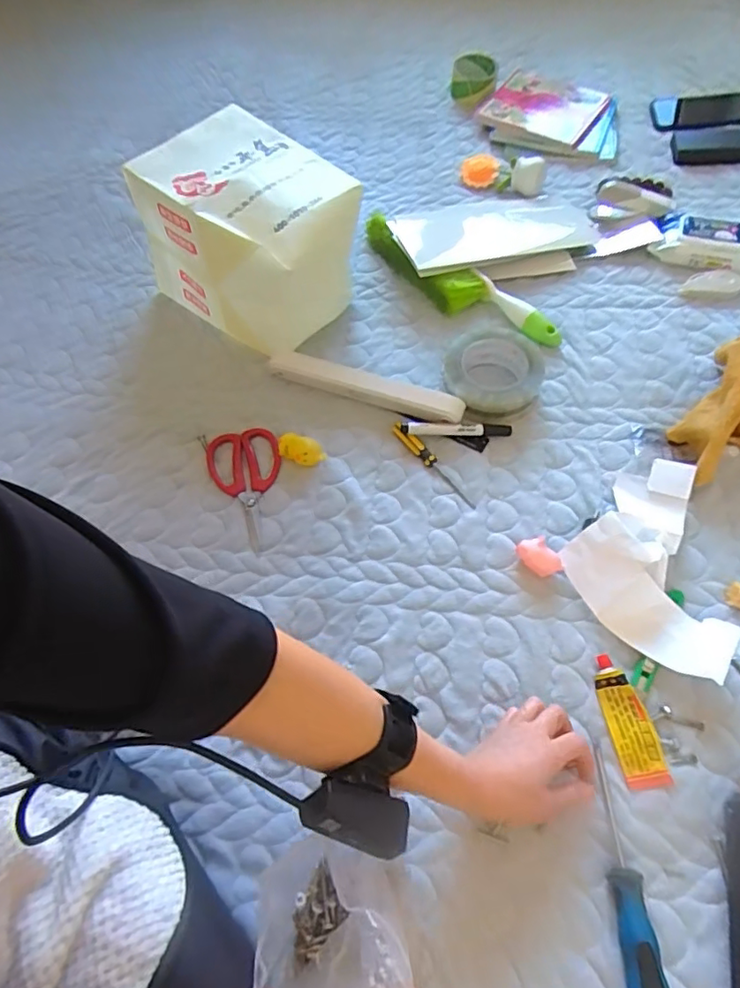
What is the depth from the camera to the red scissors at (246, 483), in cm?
66.7
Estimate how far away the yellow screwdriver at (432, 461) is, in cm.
67.4
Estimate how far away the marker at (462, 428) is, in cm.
69.2
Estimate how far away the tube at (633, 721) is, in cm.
51.9
